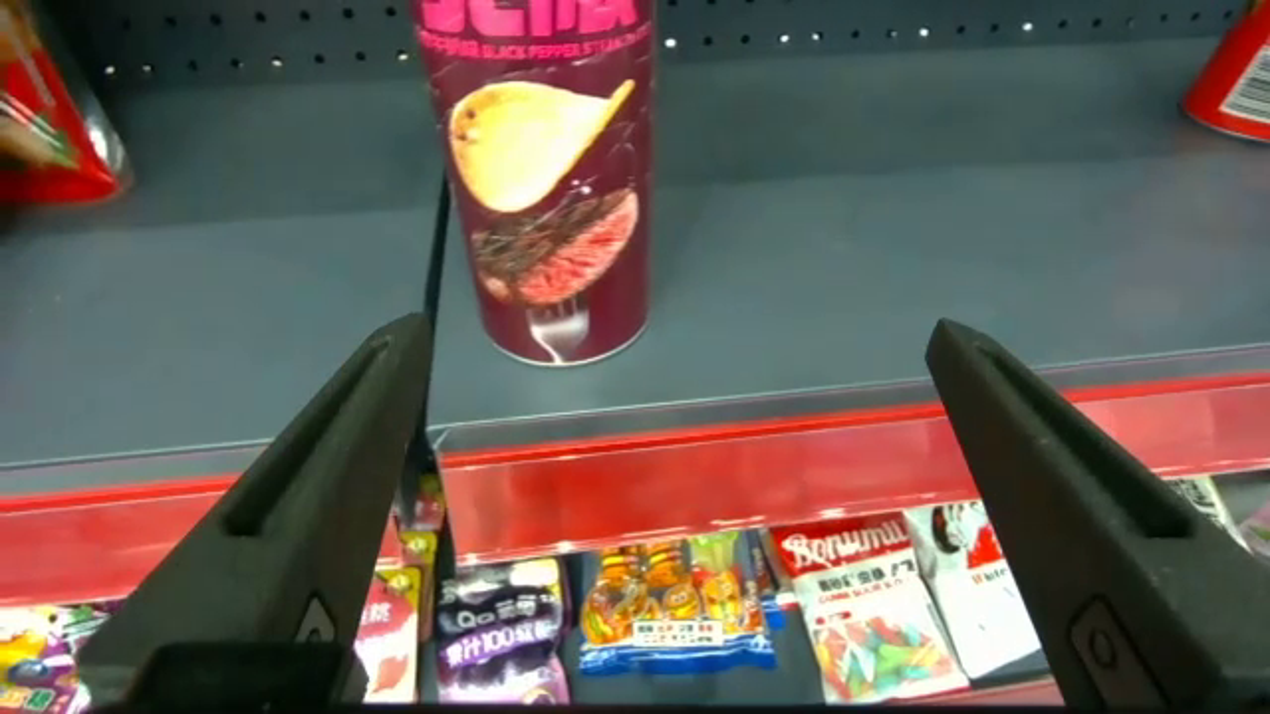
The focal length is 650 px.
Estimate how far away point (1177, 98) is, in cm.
39.7
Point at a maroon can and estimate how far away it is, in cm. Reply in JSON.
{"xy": [540, 62], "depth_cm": 16.1}
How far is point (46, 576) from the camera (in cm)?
21.5
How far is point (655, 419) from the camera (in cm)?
21.8
